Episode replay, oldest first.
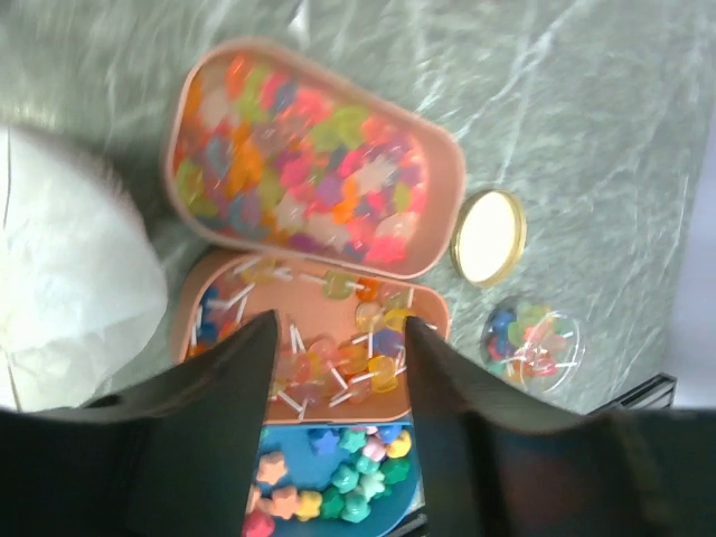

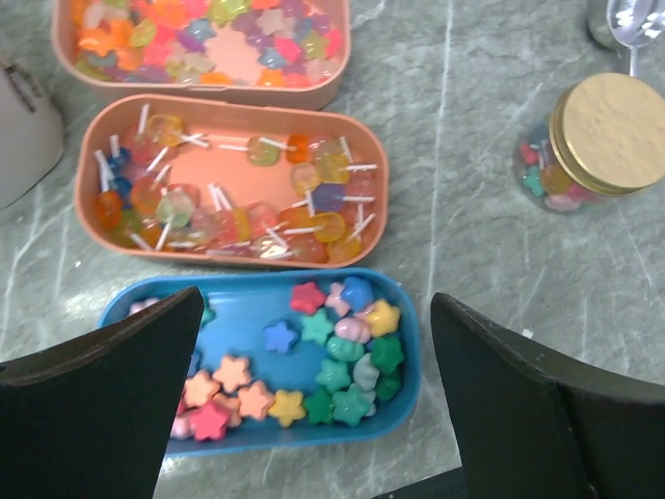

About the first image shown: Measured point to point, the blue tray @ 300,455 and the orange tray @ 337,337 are 9.5cm apart.
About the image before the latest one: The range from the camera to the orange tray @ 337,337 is 32.1cm.
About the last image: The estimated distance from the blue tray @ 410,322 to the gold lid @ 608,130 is 18.1cm.
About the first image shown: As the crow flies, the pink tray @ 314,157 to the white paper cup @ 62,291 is 16.6cm.
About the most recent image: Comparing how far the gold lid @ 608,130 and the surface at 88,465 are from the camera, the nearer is the surface at 88,465.
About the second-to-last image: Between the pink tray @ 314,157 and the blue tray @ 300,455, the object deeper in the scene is the blue tray.
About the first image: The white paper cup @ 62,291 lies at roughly 13.1cm from the camera.
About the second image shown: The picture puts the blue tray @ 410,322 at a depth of 25.3cm.
